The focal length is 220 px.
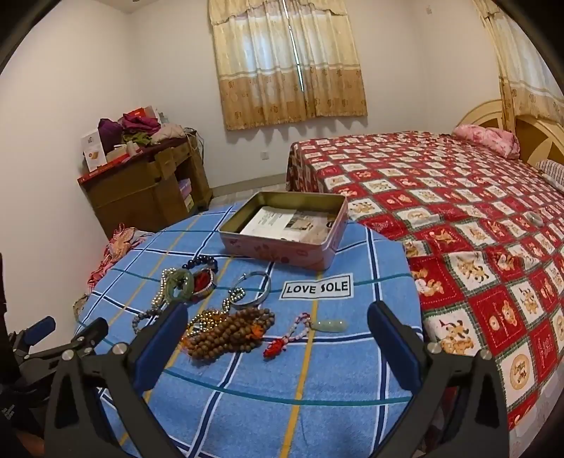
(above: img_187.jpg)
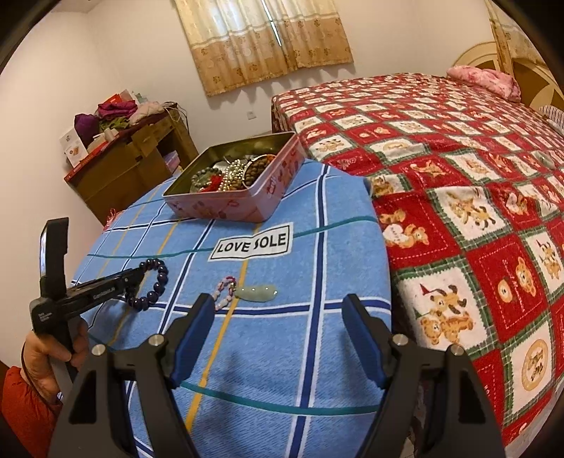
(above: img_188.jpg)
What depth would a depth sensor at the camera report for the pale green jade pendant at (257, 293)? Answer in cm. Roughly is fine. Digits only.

19

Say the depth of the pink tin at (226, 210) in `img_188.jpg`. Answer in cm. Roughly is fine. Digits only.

27

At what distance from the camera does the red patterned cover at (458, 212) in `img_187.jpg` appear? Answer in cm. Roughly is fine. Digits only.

36

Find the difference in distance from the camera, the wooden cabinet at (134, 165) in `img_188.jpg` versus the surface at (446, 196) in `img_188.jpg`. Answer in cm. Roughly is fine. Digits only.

82

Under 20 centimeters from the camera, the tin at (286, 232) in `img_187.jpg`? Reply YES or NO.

NO

